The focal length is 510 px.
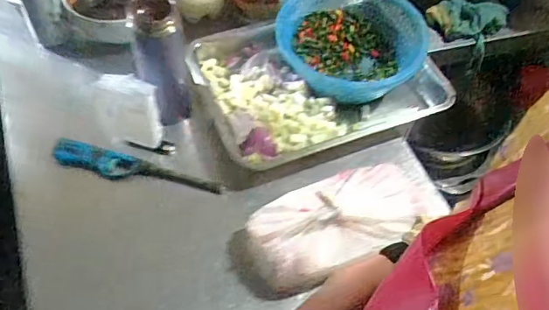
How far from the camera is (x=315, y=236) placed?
2.146 feet

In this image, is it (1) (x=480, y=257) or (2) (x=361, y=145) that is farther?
(2) (x=361, y=145)

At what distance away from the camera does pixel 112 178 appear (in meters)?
0.777

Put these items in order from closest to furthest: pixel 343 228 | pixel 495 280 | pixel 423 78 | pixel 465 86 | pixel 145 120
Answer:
pixel 495 280
pixel 343 228
pixel 145 120
pixel 423 78
pixel 465 86

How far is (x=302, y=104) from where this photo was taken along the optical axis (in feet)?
2.743

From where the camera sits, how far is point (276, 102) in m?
0.831

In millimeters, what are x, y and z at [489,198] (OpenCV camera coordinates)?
(130, 26, 307)

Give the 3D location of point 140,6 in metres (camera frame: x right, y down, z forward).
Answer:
(-0.185, -0.204, 0.701)

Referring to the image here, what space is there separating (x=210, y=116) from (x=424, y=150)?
806 mm

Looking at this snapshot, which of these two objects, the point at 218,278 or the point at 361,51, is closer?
the point at 218,278

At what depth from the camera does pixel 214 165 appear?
30.86 inches

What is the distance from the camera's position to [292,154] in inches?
30.48

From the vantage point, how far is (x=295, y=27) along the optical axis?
36.15 inches

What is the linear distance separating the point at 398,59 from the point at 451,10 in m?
0.205

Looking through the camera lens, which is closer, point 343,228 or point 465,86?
point 343,228

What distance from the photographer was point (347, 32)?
37.59 inches

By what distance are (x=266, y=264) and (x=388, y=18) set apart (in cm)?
58.7

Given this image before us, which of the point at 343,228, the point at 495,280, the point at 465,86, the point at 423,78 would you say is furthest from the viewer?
the point at 465,86

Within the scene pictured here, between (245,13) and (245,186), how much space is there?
0.390m

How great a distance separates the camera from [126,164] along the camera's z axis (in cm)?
78.0

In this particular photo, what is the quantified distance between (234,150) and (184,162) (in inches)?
3.21

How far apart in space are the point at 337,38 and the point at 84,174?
19.73 inches

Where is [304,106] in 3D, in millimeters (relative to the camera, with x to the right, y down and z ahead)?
(50, -80, 835)
